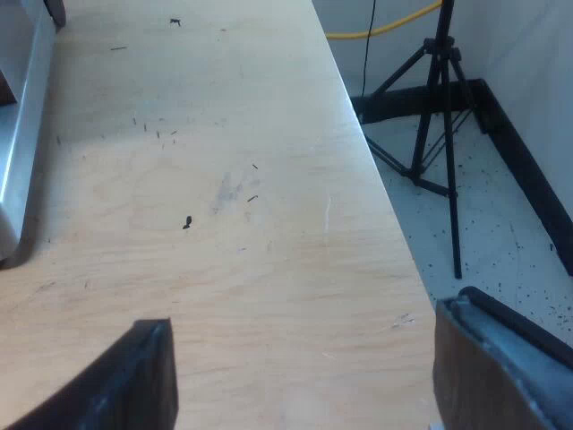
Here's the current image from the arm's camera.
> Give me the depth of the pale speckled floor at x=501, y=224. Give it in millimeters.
About 1381 millimeters
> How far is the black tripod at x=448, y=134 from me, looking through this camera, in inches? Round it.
About 49 inches
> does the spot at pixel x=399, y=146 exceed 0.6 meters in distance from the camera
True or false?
True
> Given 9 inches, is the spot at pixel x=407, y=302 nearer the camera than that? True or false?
False
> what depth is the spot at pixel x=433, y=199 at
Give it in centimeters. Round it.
About 142 centimeters
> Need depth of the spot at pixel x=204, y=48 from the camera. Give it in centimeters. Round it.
About 58 centimeters
